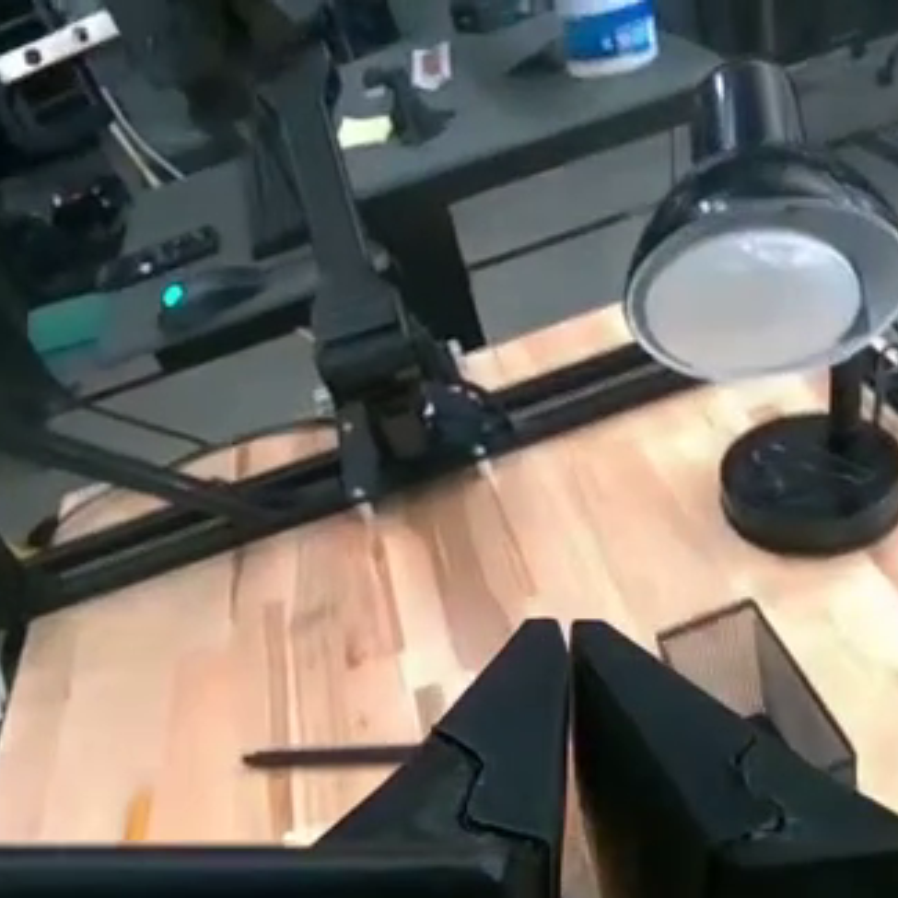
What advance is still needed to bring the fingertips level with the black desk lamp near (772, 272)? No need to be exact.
29 cm
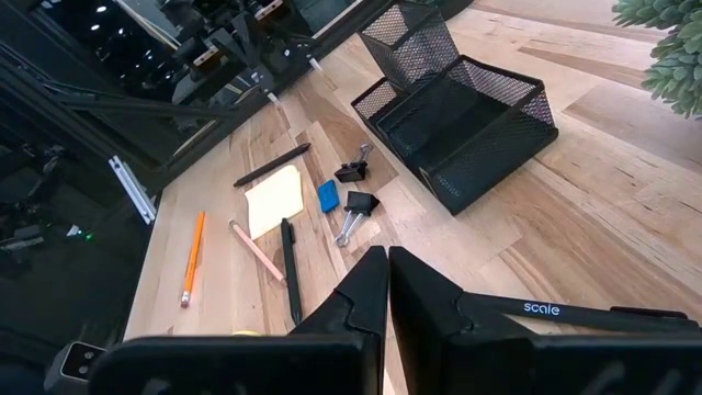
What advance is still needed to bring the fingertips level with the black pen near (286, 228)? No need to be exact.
26 cm
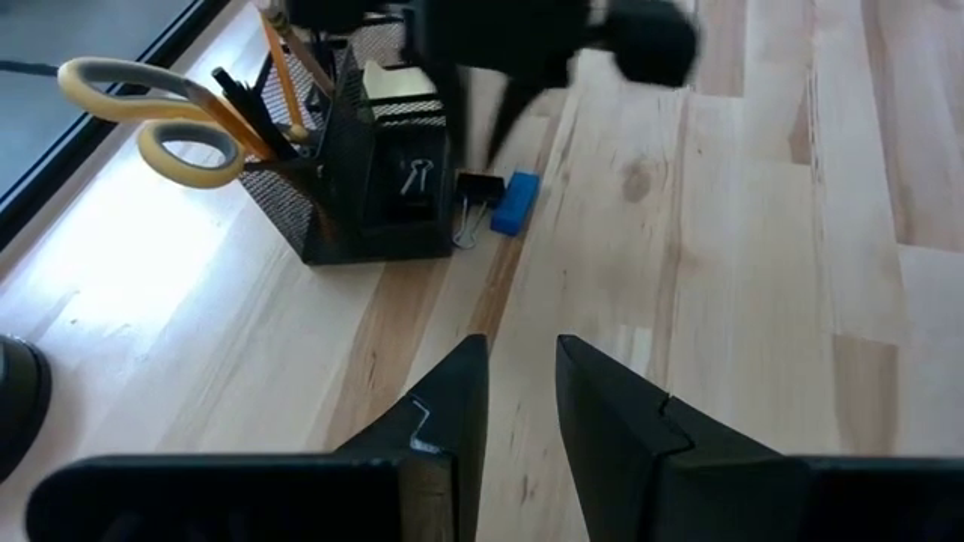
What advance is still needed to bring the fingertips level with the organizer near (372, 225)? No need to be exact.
21 cm
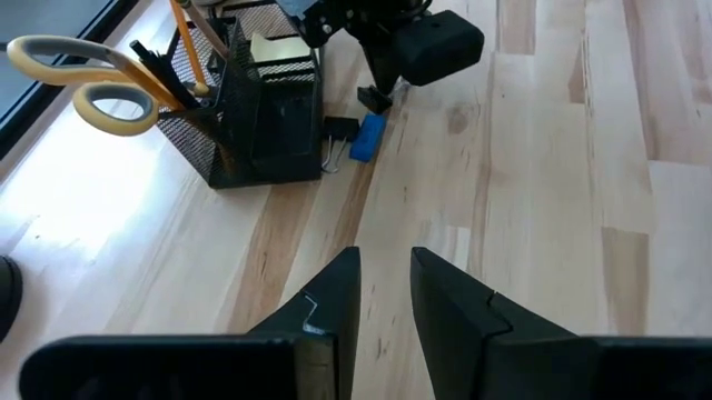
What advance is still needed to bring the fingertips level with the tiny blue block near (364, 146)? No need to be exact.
23 cm
